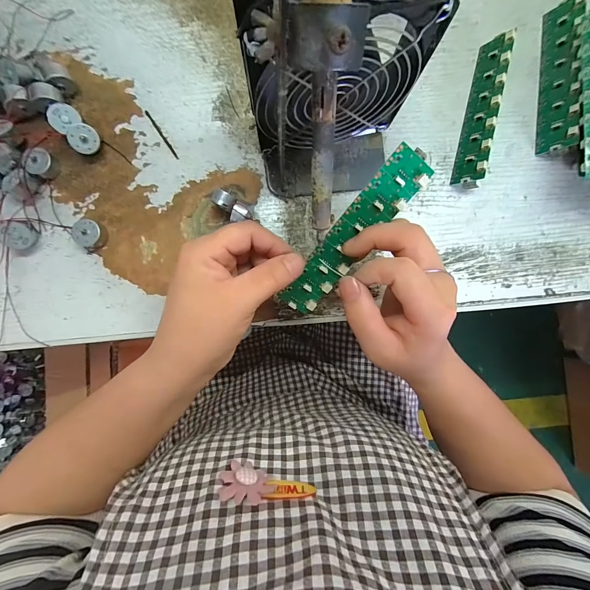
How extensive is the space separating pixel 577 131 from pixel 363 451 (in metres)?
0.325

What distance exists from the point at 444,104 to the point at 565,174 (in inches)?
5.31

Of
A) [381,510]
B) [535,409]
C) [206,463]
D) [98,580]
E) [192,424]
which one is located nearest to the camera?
[98,580]

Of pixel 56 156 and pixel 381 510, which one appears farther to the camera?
pixel 56 156

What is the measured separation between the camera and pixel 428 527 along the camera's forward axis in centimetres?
18.0

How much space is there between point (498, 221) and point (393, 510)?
10.29 inches

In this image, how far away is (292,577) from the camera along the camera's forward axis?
5.87 inches

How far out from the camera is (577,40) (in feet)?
0.833

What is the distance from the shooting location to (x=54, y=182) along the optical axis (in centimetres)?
26.5

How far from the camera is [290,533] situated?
17.2cm

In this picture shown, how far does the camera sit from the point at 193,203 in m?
0.269

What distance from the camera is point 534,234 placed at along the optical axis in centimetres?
27.8

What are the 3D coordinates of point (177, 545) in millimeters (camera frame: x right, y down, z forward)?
(-67, 143, 166)

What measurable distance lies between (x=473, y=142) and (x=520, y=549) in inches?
12.84

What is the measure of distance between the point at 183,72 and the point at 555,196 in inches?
14.52

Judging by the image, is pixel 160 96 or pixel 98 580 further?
pixel 160 96

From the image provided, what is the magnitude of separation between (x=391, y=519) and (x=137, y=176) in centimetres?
33.5

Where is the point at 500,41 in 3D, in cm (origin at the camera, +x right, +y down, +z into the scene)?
(18.4, -22.7, 26.1)

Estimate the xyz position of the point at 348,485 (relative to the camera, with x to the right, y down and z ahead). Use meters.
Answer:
(0.037, 0.132, 0.203)

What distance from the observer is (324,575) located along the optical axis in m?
0.147

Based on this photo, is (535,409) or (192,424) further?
(535,409)

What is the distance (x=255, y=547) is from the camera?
0.542 feet

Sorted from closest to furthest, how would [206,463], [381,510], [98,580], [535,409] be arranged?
[98,580]
[381,510]
[206,463]
[535,409]
